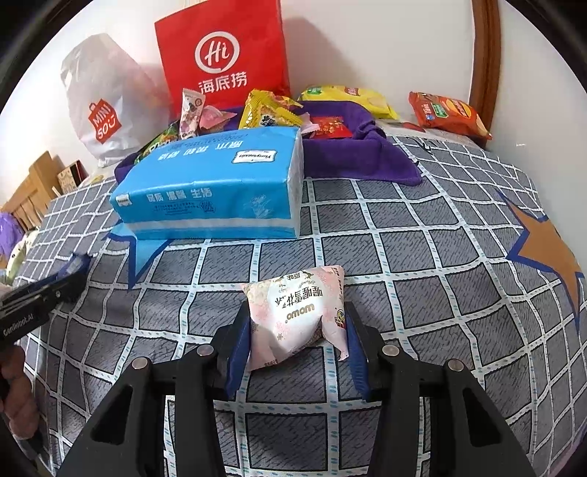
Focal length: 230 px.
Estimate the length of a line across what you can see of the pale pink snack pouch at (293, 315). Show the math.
Real size ≈ 3.9 cm
Edge pixels: (289, 273), (298, 352)
Apparent size = √((298 − 289)² + (352 − 273)²) = 80 px
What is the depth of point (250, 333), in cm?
9.9
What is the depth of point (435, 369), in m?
0.065
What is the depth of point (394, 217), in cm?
17.1
